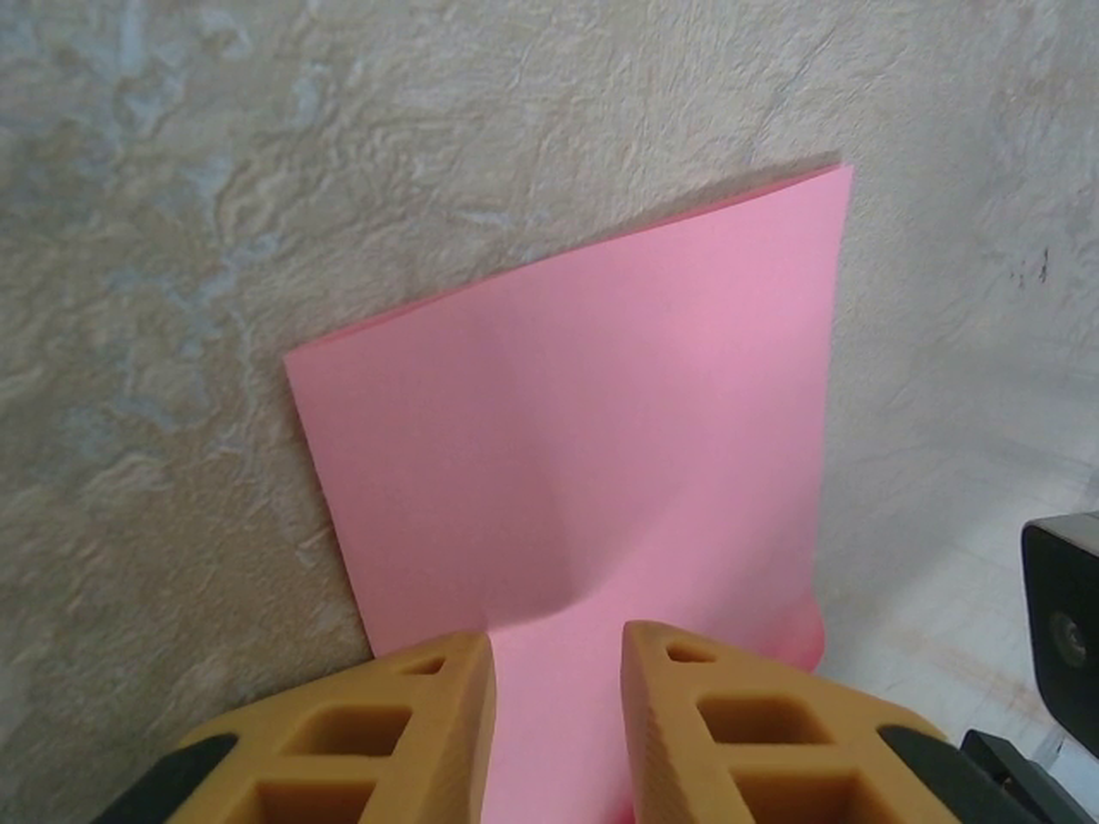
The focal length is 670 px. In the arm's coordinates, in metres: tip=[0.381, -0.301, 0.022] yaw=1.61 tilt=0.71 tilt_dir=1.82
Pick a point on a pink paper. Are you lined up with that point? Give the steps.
Pink paper: at (567, 447)
Where the gripper would land if lowered vertically: (526, 634)
Error right in the image ≈ 0.006 m
Error up in the image ≈ 0.029 m
Image right, in the arm's axes = (cos(yaw), sin(yaw)) = (cos(1.61), sin(1.61)) = (-0.039, 0.999)
Image up, in the arm's axes = (-sin(yaw), cos(yaw)) = (-0.999, -0.039)
Move = error right × image right + error up × image up = 0.006 × (-0.039, 0.999) + 0.029 × (-0.999, -0.039) = (-0.029, 0.005) m
Goal = tip + move = (0.381, -0.301) + (-0.029, 0.005) = (0.352, -0.296) m
Length of the move = √((-0.029)² + 0.005²) = 0.029 m
Lined up (within 0.02 m)? 0.029 ≥ 0.02, so no
